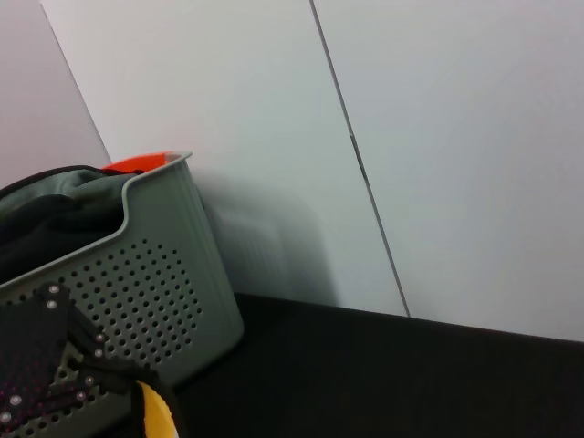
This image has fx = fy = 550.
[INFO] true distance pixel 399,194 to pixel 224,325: 20.9 cm.
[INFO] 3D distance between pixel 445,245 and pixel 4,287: 34.6 cm.
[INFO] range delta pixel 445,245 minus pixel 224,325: -7.2 cm.
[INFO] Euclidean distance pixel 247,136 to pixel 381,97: 17.5 cm.
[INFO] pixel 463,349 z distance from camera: 44.6 cm.
